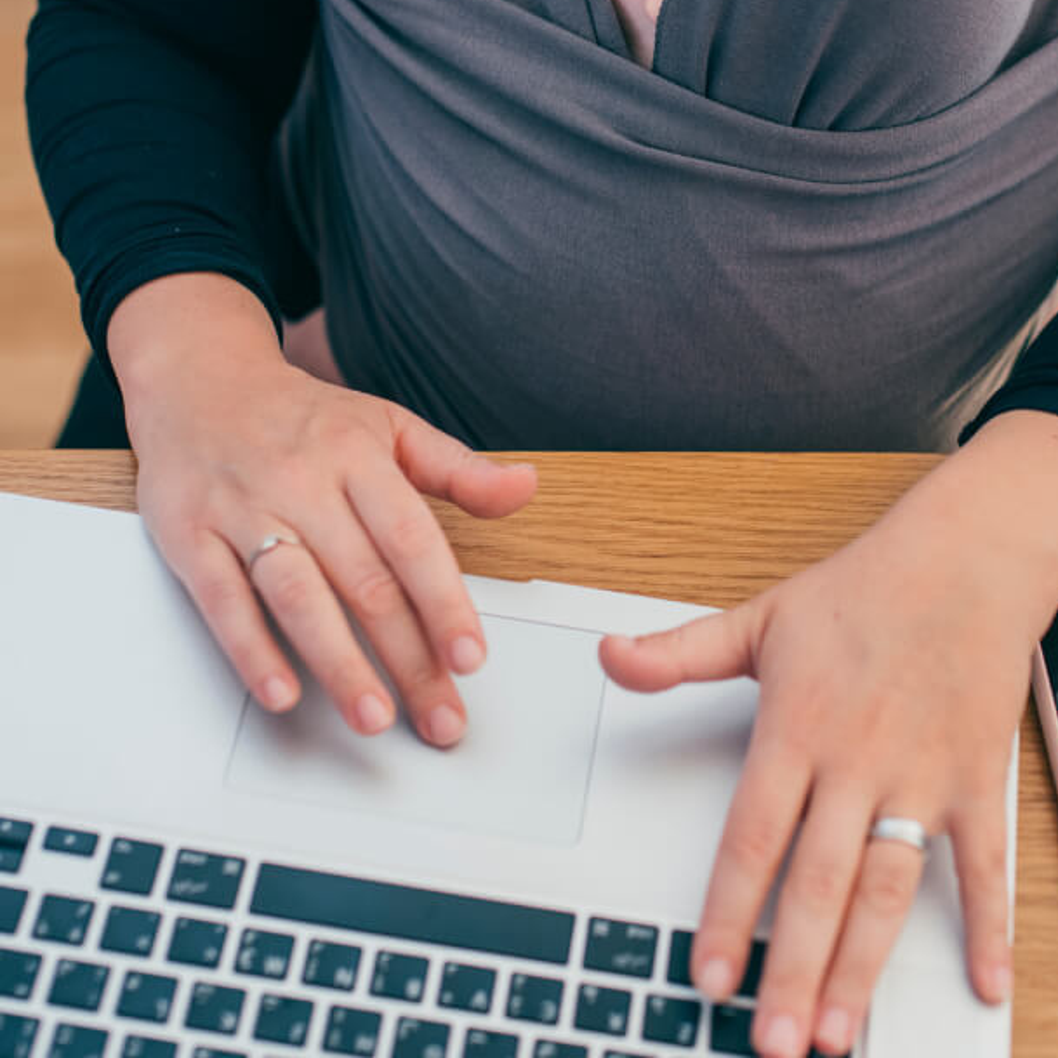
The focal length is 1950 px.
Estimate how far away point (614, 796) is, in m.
0.596
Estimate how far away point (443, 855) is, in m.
0.577
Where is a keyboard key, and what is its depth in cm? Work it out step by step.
Position in the image: (414, 914)
Opposite edges: (254, 890), (567, 938)
Apparent span = sqrt((567 - 254)**2 + (938 - 890)**2) = 317 px
True span ~ 9.2 cm
Depth = focal length * true span / apparent span = 1950 * 9.2 / 317 = 56.6 cm
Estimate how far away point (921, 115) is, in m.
0.745
